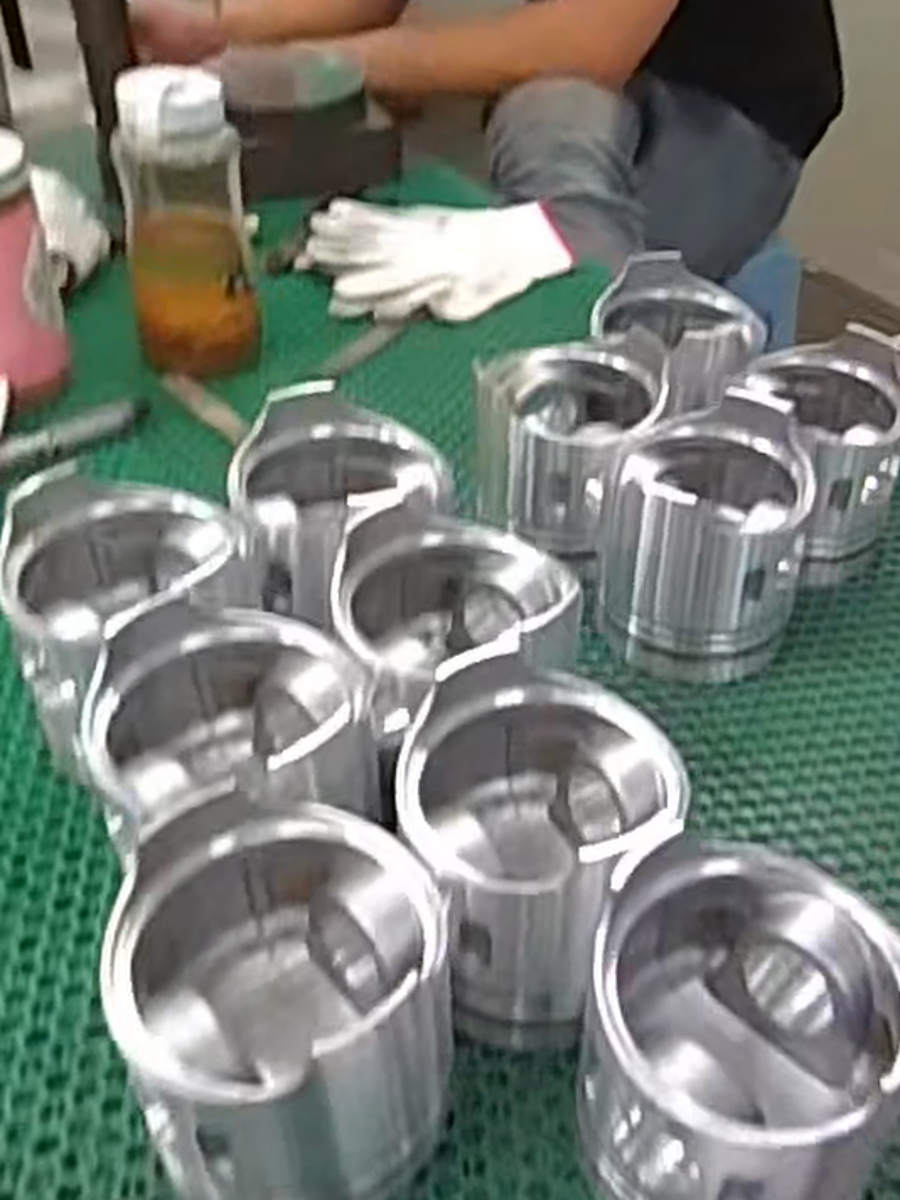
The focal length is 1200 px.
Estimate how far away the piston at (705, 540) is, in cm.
61.9
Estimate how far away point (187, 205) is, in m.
0.713
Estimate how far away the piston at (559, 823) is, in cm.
45.3
